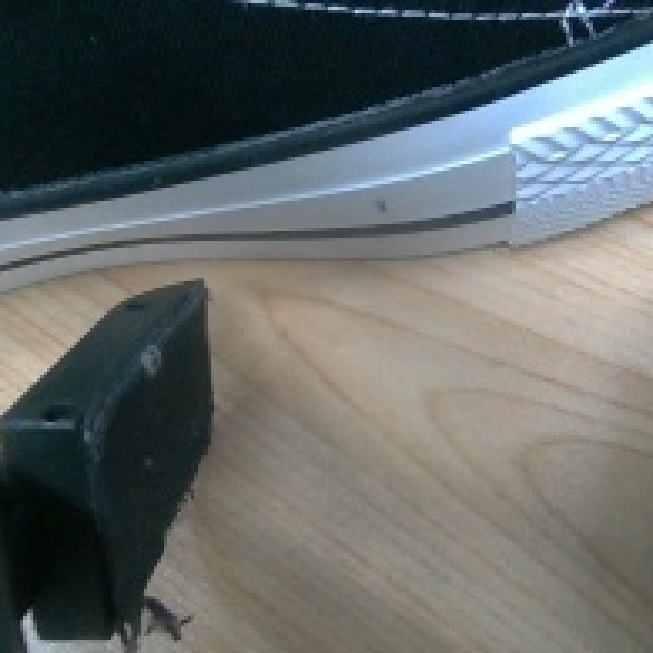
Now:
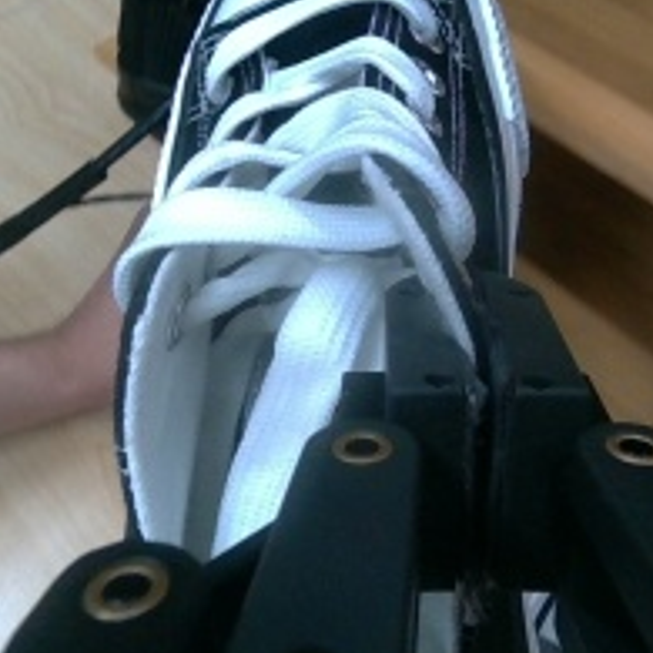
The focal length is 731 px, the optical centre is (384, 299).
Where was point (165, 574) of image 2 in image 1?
on the gripper
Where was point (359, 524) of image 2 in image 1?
on the gripper
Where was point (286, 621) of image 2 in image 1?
on the gripper
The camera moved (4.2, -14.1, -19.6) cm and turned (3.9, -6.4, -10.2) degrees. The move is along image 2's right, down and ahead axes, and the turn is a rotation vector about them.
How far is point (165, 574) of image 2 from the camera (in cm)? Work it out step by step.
Match in image 1: it moves with the camera, so can't triangulate
Estimated depth: about 5.8 cm
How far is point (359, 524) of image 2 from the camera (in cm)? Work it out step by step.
Match in image 1: it moves with the camera, so can't triangulate
Estimated depth: about 6.2 cm
